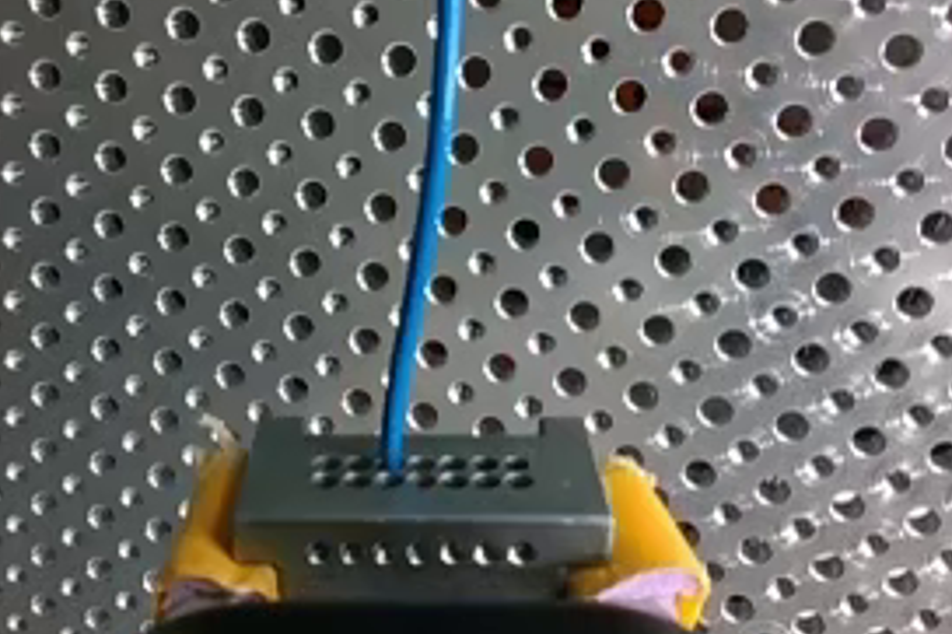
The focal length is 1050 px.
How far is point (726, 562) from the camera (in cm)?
30.6
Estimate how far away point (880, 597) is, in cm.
30.0
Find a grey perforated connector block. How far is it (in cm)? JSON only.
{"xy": [470, 527], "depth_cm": 11.3}
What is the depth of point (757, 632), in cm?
31.1
